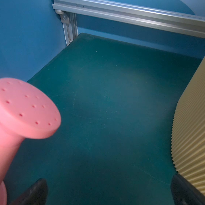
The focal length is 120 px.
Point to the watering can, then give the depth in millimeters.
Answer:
[23, 108], 72 millimeters

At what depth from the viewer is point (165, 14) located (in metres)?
0.284

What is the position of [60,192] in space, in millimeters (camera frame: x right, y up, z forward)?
(-50, -101, 142)

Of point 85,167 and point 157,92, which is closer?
point 85,167

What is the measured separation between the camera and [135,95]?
250mm

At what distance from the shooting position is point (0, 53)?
0.802 feet

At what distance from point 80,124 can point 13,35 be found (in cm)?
22.0

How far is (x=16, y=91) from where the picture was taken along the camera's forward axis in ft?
0.252

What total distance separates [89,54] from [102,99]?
0.512 ft

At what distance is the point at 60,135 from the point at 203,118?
0.609 ft

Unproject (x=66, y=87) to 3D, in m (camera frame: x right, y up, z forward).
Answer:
(-0.073, 0.027, 0.257)

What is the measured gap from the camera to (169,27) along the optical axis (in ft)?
0.957

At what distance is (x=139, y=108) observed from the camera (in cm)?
23.0

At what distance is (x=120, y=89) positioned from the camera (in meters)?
0.260

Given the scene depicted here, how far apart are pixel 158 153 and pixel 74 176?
12.2 cm

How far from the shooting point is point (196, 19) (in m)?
0.269

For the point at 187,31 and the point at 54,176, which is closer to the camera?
the point at 54,176

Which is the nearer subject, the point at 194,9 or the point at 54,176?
the point at 54,176
